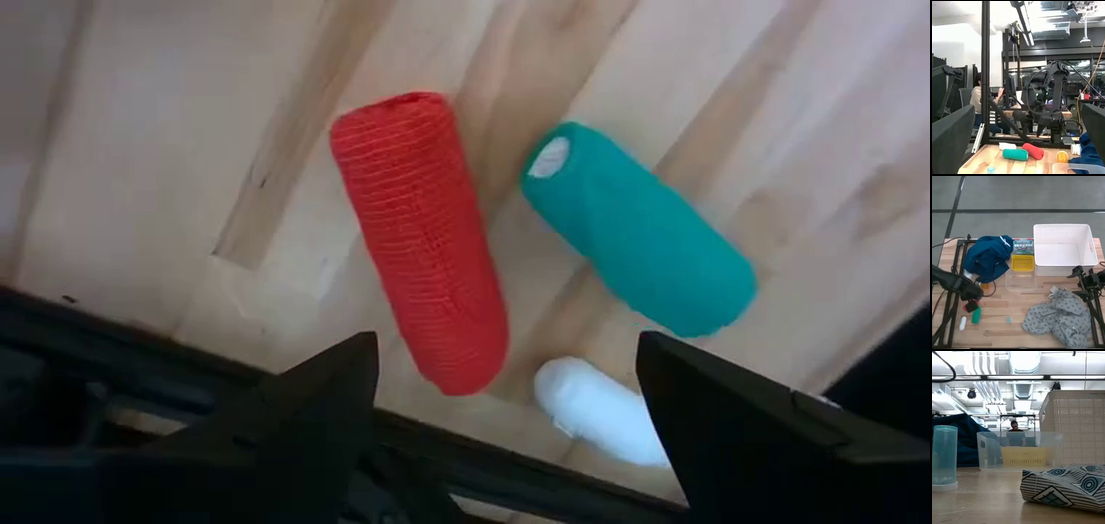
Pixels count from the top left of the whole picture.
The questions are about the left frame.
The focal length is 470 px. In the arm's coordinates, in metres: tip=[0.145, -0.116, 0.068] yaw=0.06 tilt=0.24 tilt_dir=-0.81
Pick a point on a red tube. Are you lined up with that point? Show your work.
Red tube: at (422, 232)
Spot straight below the gripper: (479, 253)
Gap right in the picture ≈ -0.017 m
Gap up in the picture ≈ 0.011 m
Picture right, in the arm's axes = (cos(yaw), sin(yaw)) = (cos(0.06), sin(0.06)) = (0.998, 0.060)
Picture up, in the arm's axes = (-sin(yaw), cos(yaw)) = (-0.060, 0.998)
Move = gap right × picture right + gap up × picture up = -0.017 × (0.998, 0.060) + 0.011 × (-0.060, 0.998) = (-0.018, 0.010) m
Target = tip + move = (0.145, -0.116) + (-0.018, 0.010) = (0.127, -0.106) m
Distance to move = √((-0.018)² + 0.010²) = 0.021 m
Lined up (within 0.02 m)? 0.021 ≥ 0.02, so no
